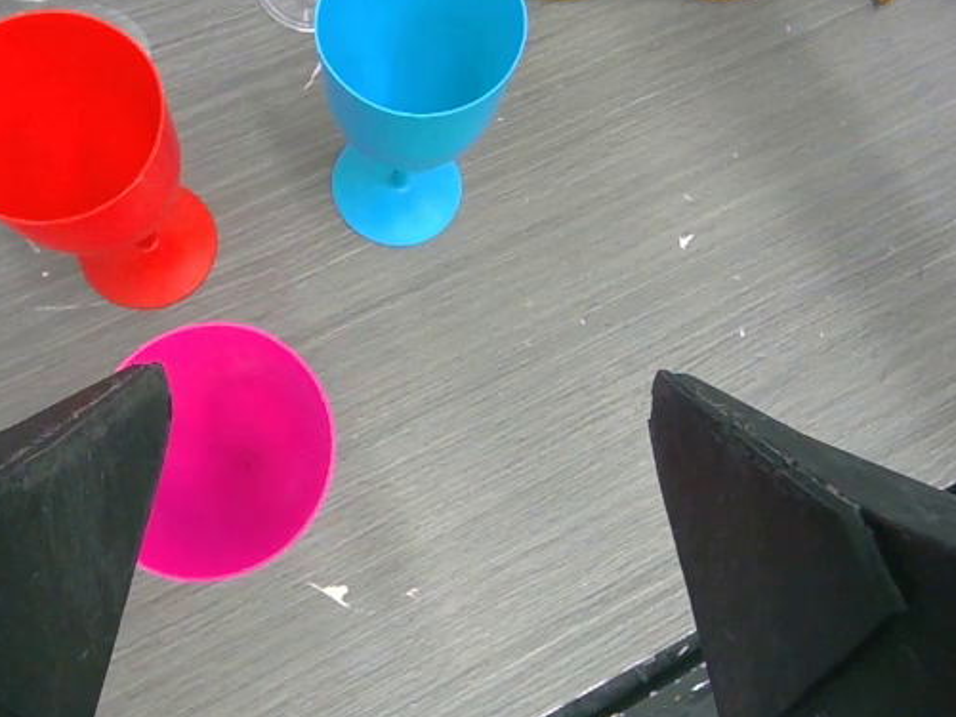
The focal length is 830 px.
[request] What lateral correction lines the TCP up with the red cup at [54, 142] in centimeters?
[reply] 15.7 cm left
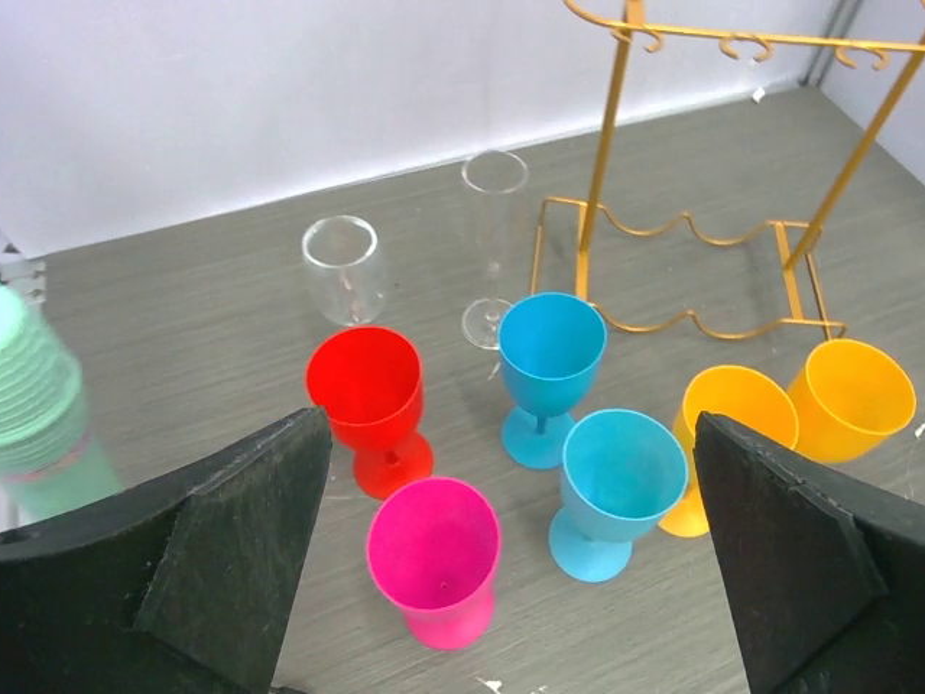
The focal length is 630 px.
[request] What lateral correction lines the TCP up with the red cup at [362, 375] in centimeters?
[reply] 12.5 cm left
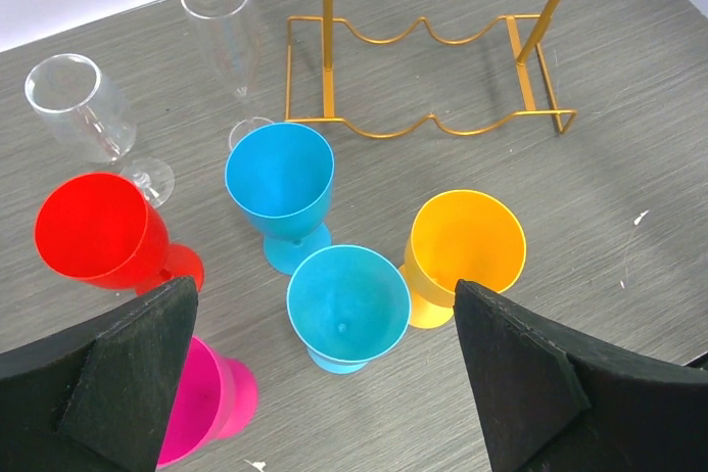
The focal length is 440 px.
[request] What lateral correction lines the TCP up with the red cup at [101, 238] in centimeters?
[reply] 19.7 cm left
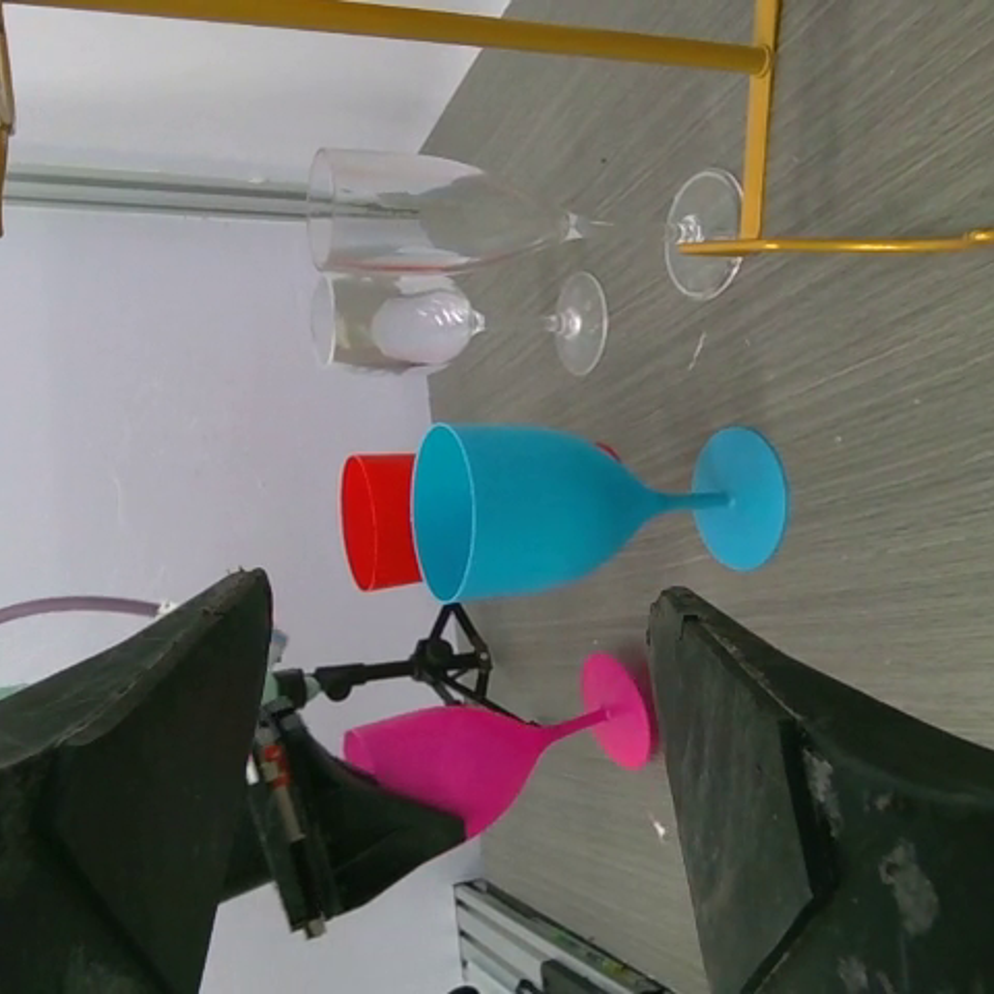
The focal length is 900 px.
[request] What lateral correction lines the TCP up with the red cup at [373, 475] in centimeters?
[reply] 5.5 cm left
